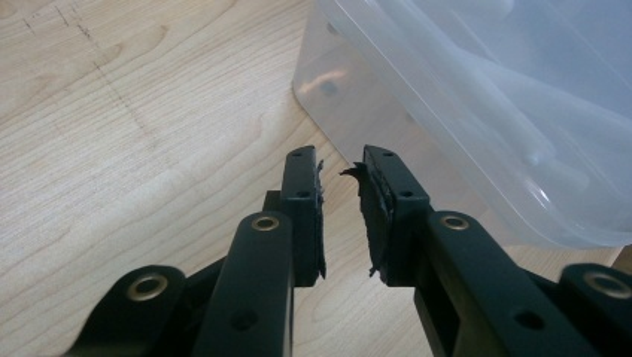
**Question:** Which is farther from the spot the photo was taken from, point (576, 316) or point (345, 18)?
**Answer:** The farther one is point (345, 18).

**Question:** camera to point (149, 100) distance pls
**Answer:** Its depth is about 217 millimetres.

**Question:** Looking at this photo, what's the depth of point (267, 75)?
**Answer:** Its depth is about 241 millimetres.

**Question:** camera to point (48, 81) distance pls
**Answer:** Roughly 207 millimetres.

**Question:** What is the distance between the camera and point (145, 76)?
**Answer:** 221 millimetres, roughly.

